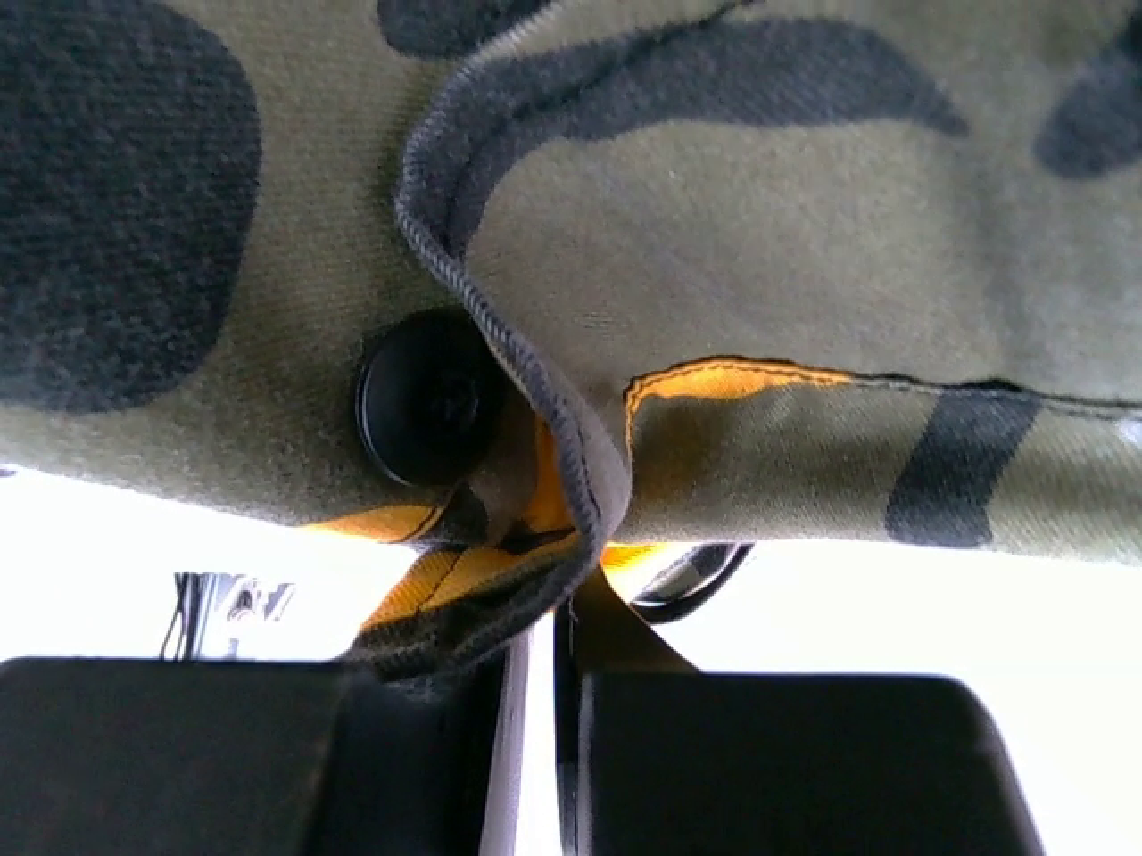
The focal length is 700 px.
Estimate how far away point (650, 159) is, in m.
0.088
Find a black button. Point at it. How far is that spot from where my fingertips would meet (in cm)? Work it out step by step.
Where the fingertips would meet: pixel (541, 516), depth ≈ 14.9 cm
Black button: pixel (425, 396), depth ≈ 9.5 cm
Forward = object depth - fingertip depth = 9.5 - 14.9 = -5.4 cm
Right of the fingertips ≈ -1.4 cm
Down from the fingertips ≈ -2.2 cm
Straight-line distance = √(forward² + right² + down²) = √((-5.4)² + (-1.4)² + (-2.2)²) = 6.0 cm
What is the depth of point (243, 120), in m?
0.075
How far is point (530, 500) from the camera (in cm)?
11.1
